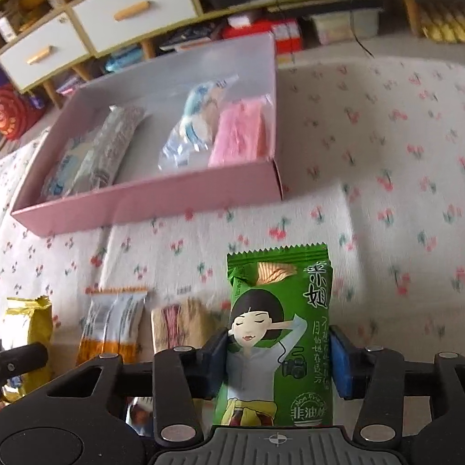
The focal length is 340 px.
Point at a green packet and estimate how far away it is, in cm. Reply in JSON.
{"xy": [277, 362], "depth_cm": 11.6}
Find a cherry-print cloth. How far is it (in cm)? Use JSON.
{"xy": [459, 234], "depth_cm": 20.4}
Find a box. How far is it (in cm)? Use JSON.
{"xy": [158, 84], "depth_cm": 34.1}
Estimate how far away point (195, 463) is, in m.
0.048
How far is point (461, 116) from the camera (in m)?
0.255
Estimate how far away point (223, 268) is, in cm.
22.5
